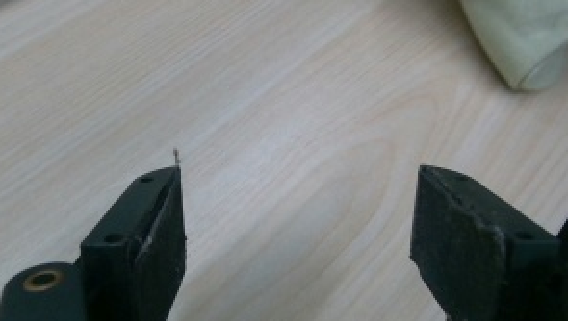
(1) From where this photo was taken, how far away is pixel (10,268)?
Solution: ~0.120 m
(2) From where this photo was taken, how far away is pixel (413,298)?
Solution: ~0.130 m
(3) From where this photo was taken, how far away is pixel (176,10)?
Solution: ~0.175 m
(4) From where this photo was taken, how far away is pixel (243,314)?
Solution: ~0.122 m
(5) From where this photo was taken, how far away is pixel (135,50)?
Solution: ~0.163 m
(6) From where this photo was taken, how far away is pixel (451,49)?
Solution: ~0.182 m
